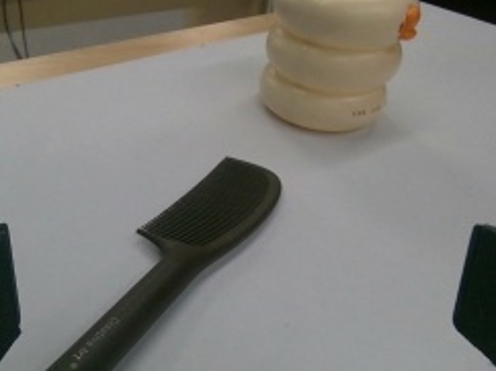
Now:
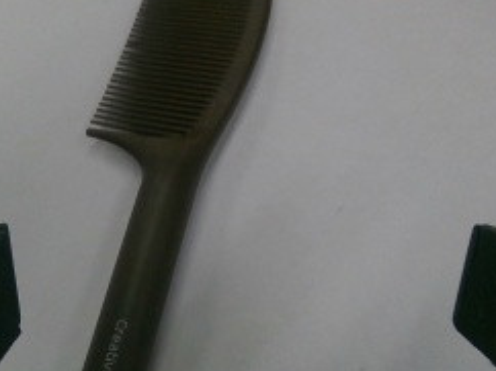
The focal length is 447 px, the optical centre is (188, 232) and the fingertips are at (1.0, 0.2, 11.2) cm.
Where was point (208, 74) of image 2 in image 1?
[223, 222]
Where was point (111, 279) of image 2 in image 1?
[117, 302]
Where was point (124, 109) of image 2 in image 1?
[164, 226]
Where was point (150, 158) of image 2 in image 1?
[170, 250]
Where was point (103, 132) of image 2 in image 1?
[146, 233]
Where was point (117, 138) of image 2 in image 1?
[153, 237]
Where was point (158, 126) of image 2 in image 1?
[182, 238]
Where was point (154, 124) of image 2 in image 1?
[180, 236]
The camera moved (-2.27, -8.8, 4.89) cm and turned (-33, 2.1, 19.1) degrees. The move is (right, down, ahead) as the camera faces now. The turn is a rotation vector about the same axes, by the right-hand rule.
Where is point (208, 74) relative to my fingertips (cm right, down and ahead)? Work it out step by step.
Same point in image 1: (223, 222)
Lens distortion: small
With the camera's turn undone = (223, 222) rotated by (33, -2.1, -19.1) degrees = (156, -78)
Parallax in y = -78 - 74 = -152 px
Pixels from centre = -78 - 232 = -310 px
Depth = (focal length × move down - pixels from centre × move ahead) / parallax = (447 × (-8.8) - (-310) × 4.89) / (-152) = (-3933.6 - (-1515.9)) / (-152) = -2417.7 / (-152) = 15.9 cm
Right of the camera = (x - centre x) × depth / focal length = (208 - 188) × 15.9 / 447 = 0.7 cm
Down from the camera = (y - centre y) × depth / focal length = (74 - 232) × 15.9 / 447 = -5.6 cm
From the fingertips = (right, down, depth) - fingertips = (0.7, -5.6, 15.9) - (1.0, 0.2, 11.2) = (-0.3, -5.8, 4.7) cm
Between the fingers? no
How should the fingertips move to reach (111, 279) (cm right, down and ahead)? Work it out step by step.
Same point in image 1: (117, 302)
Lens distortion: small
With the camera's turn undone = (117, 302) rotated by (33, -2.1, -19.1) degrees = (78, 62)
Parallax in y = 62 - 279 = -217 px
Pixels from centre = 62 - 232 = -170 px
Depth = (focal length × move down - pixels from centre × move ahead) / parallax = (447 × (-8.8) - (-170) × 4.89) / (-217) = (-3933.6 - (-831.3)) / (-217) = -3102.3 / (-217) = 14.3 cm
Right of the camera = (x - centre x) × depth / focal length = (111 - 188) × 14.3 / 447 = -2.5 cm
Down from the camera = (y - centre y) × depth / focal length = (279 - 232) × 14.3 / 447 = 1.5 cm
From the fingertips = (right, down, depth) - fingertips = (-2.5, 1.5, 14.3) - (1.0, 0.2, 11.2) = (-3.5, 1.3, 3.1) cm
Between the fingers? no
